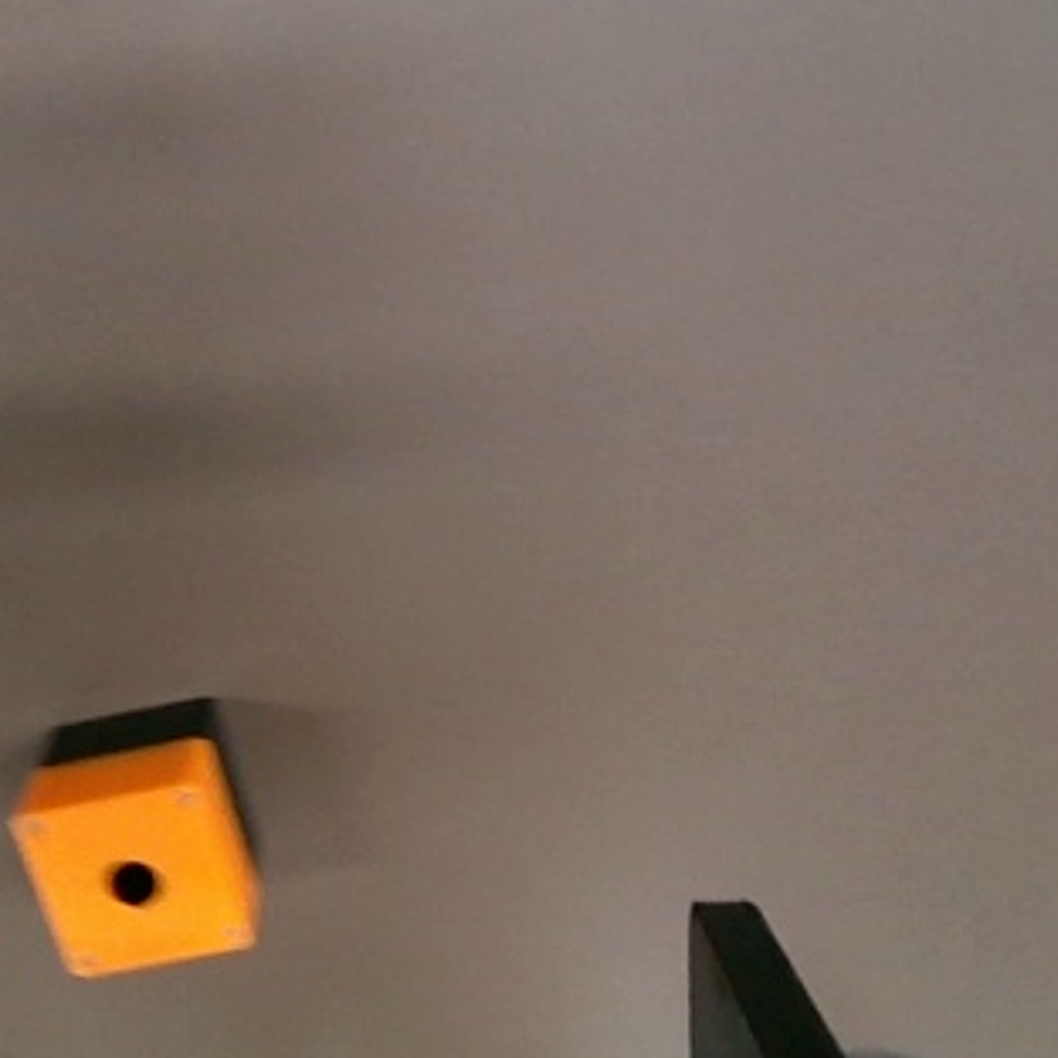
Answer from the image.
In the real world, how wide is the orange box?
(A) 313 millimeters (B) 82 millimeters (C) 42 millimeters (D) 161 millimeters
B
